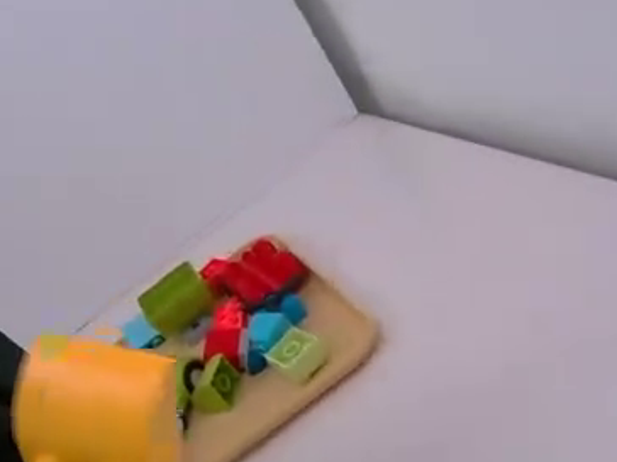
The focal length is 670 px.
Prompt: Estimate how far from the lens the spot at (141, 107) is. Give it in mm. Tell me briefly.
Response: 731 millimetres from the camera.

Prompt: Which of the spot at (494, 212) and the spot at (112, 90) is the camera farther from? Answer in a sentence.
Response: The spot at (112, 90) is farther.

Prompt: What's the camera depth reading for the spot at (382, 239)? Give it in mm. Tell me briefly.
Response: Maybe 586 millimetres.

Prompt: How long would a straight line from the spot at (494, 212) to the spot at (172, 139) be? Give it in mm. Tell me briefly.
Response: Roughly 383 millimetres in a straight line.

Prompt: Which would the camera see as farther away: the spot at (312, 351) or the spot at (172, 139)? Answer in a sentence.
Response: The farther one is the spot at (172, 139).

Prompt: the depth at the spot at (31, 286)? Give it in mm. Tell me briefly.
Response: 730 millimetres or so.

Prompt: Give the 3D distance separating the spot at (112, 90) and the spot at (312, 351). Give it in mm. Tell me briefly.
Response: About 398 millimetres, straight-line.

